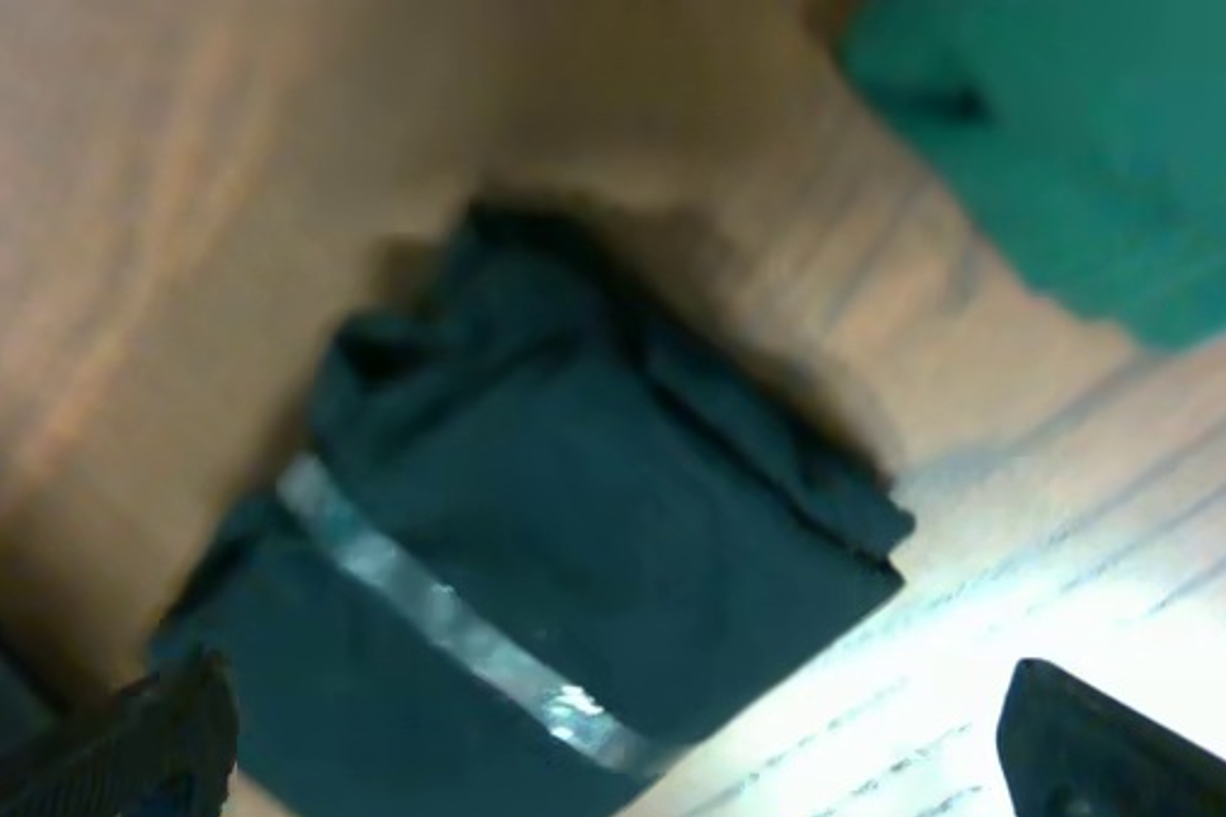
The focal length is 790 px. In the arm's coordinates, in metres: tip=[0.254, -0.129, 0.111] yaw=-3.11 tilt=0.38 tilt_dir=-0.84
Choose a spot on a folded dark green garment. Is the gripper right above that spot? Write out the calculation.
Folded dark green garment: at (600, 520)
Spot straight below the gripper: (713, 530)
Error right in the image ≈ -0.025 m
Error up in the image ≈ 0.002 m
Image right, in the arm's axes = (cos(yaw), sin(yaw)) = (cos(-3.11), sin(-3.11)) = (-1.000, -0.032)
Image up, in the arm's axes = (-sin(yaw), cos(yaw)) = (0.032, -1.000)
Move = error right · image right + error up · image up = -0.025 · (-1.000, -0.032) + 0.002 · (0.032, -1.000) = (0.025, -0.001) m
Goal = tip + move = (0.254, -0.129) + (0.025, -0.001) = (0.279, -0.130) m
Length of the move = √(0.025² + (-0.001)²) = 0.025 m
Lined up (within 0.02 m)? 0.025 ≥ 0.02, so no
